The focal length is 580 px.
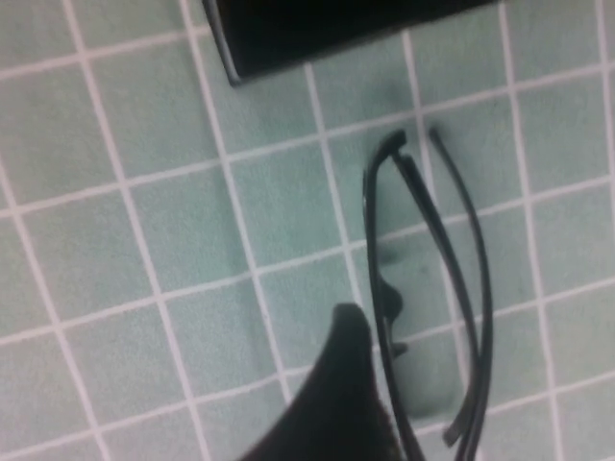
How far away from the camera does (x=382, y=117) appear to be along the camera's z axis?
229 millimetres

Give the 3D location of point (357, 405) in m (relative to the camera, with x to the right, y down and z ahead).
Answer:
(0.005, 0.014, 0.048)

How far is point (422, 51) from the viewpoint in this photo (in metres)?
0.226

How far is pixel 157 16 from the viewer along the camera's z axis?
0.208 m

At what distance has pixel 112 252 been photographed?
0.223 meters

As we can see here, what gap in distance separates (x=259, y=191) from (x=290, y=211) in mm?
15

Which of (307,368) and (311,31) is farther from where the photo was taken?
(307,368)

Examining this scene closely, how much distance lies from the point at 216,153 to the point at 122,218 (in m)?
0.044

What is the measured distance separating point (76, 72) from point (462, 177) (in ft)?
0.505

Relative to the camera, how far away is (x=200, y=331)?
235mm

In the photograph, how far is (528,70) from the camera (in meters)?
0.234

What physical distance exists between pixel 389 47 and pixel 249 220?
86 mm

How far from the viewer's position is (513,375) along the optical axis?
0.263 meters

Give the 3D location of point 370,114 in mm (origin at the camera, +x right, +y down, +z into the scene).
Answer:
(28, -48, 228)

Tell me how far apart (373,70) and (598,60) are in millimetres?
94

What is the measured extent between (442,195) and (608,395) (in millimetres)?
130

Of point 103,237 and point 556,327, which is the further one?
point 556,327

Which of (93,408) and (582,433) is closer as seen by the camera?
(93,408)

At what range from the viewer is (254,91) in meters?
0.219

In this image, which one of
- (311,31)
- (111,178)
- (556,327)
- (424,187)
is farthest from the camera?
(556,327)

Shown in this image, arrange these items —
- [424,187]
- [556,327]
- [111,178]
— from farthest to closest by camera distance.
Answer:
[556,327], [424,187], [111,178]

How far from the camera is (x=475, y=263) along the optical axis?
248 millimetres

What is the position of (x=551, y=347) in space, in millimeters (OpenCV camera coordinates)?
(114, 50, 263)
